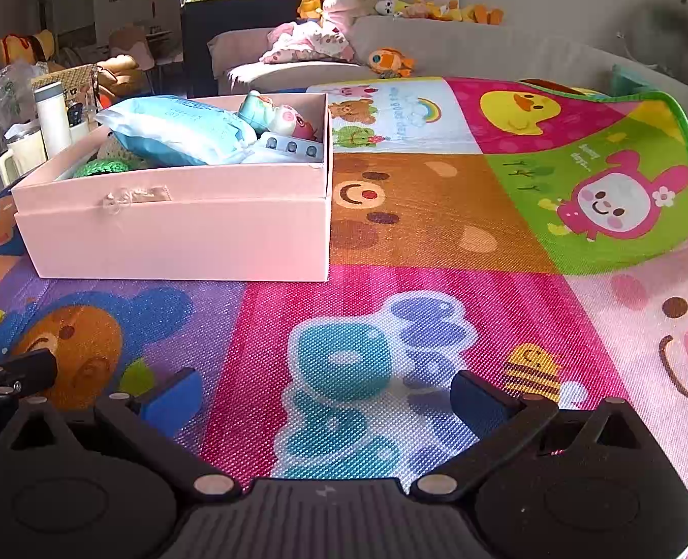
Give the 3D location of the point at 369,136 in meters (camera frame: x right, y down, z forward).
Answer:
(0.029, -0.155, 0.391)

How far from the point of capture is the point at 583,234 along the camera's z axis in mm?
255

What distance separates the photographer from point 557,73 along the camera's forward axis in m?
0.838

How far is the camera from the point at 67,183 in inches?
6.29

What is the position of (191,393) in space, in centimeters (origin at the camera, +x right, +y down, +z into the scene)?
(-4.9, 3.7, 11.2)

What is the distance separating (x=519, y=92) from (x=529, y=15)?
3.269 feet

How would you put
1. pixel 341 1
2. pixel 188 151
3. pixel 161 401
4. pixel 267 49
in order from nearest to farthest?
pixel 161 401
pixel 188 151
pixel 341 1
pixel 267 49

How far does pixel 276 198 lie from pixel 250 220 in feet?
0.058

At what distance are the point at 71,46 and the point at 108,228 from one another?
5477 mm

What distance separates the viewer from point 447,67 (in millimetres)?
1205

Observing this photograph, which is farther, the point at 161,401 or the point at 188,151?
the point at 188,151

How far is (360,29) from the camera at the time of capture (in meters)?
1.598

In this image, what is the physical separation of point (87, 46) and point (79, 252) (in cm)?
531.2

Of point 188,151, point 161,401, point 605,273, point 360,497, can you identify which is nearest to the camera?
point 360,497

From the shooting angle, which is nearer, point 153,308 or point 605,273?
point 153,308

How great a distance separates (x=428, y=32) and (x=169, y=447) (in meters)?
1.607

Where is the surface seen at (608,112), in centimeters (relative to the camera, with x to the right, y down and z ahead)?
(31.9, -19.9, 33.7)

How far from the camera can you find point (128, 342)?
0.163 metres

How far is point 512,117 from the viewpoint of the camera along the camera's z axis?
0.411 m

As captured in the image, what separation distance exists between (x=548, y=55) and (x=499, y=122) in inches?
30.03

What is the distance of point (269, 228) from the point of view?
0.182 metres

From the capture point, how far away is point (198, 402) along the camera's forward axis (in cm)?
11.7

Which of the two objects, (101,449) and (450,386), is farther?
(450,386)
